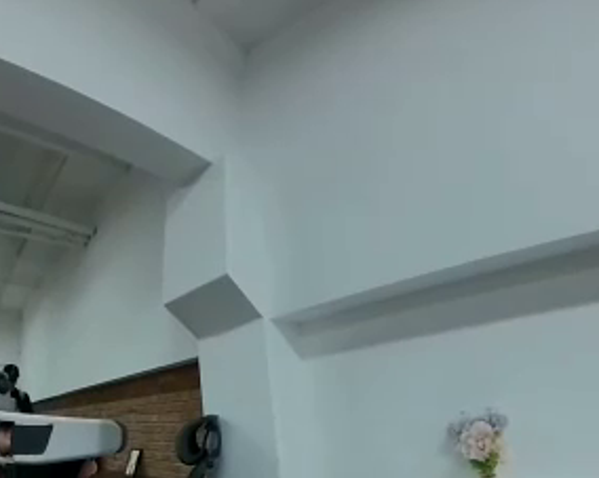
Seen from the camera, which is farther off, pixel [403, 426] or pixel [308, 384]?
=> pixel [308, 384]
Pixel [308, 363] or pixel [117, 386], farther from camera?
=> pixel [117, 386]
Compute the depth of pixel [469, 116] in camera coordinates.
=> 95.0 cm
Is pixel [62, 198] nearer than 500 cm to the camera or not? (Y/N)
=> Y
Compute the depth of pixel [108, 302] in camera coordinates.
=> 223.9 cm
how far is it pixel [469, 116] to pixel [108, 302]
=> 247.9 cm
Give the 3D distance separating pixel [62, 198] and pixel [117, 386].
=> 193.2 cm
